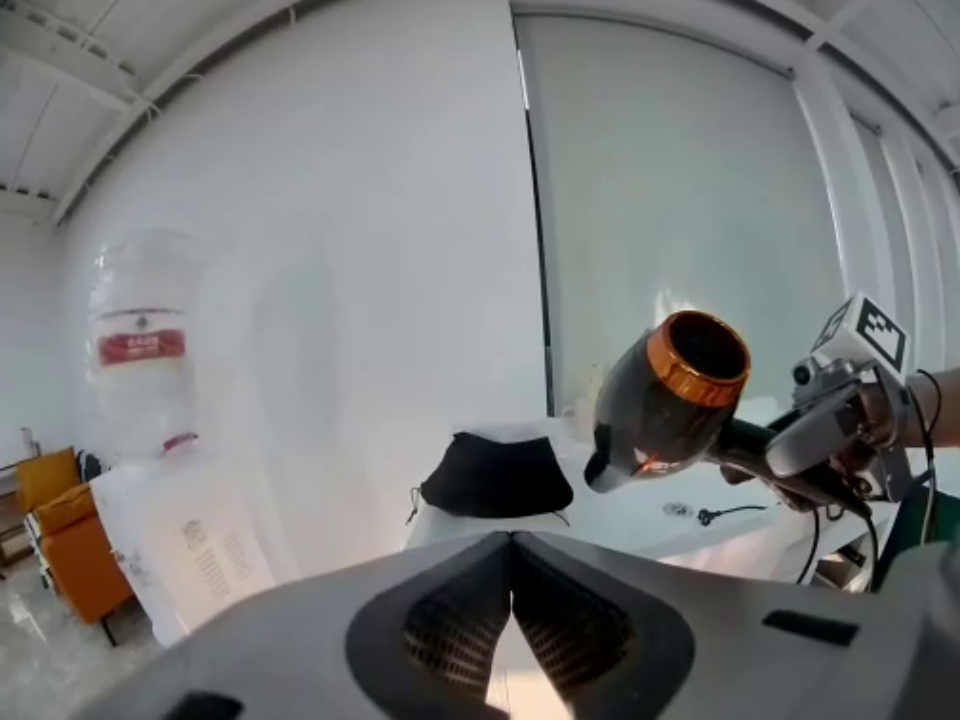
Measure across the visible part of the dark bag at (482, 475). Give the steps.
Physical span ≈ 23.7 cm
Opposite edges: (434, 472), (569, 482)
Span in pixels = sqrt((569 - 434)^2 + (482 - 472)^2) = 135 px
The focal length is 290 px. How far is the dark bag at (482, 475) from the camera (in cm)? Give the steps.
Distance = focal length * physical span / span in pixels = 290 * 23.7 / 135 = 50.9 cm
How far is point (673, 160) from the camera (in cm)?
80.1
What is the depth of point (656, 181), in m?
0.810
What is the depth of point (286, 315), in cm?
70.2
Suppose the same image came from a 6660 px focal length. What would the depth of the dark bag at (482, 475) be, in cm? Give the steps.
Distance = focal length * physical span / span in pixels = 6660 * 23.7 / 135 = 1169.2 cm
